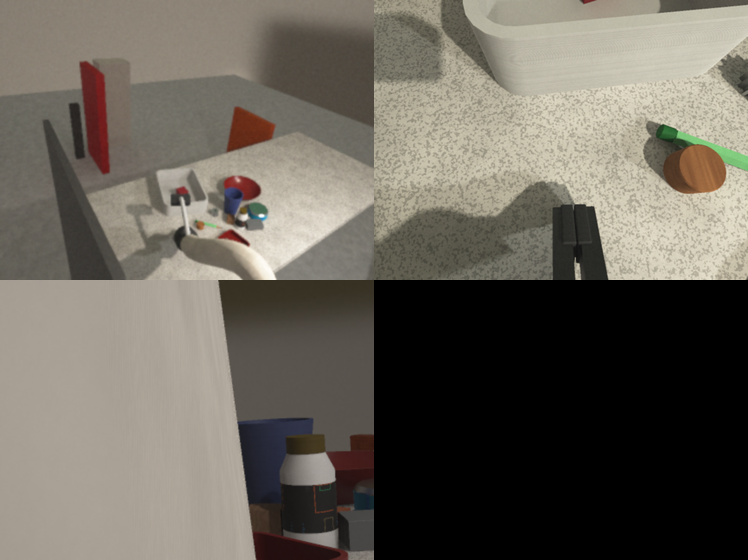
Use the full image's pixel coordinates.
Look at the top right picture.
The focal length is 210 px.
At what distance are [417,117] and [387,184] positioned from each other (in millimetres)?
49

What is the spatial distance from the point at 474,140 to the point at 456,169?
23 millimetres

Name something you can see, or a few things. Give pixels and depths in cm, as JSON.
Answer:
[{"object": "pencil", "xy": [688, 140], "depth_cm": 14.7}, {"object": "cylinder", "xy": [695, 169], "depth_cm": 13.1}]

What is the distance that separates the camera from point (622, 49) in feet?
0.420

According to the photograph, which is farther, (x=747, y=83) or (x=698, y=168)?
(x=747, y=83)

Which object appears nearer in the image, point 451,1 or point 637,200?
point 637,200

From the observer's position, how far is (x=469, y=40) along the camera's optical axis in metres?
0.178

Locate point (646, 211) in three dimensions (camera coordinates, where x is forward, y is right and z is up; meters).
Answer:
(0.142, 0.057, -0.048)

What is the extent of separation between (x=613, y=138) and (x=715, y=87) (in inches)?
3.79

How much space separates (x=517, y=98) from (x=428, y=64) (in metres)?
0.078

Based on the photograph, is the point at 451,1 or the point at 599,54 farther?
the point at 451,1

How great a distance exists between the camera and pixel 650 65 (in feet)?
0.490

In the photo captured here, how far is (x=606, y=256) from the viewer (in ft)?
0.437

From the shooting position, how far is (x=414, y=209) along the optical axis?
0.138 metres

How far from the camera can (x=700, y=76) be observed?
175 millimetres

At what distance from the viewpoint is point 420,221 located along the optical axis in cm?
13.6

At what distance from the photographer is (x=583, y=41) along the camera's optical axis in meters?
0.117

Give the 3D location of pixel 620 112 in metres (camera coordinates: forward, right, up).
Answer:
(0.163, 0.046, 0.021)
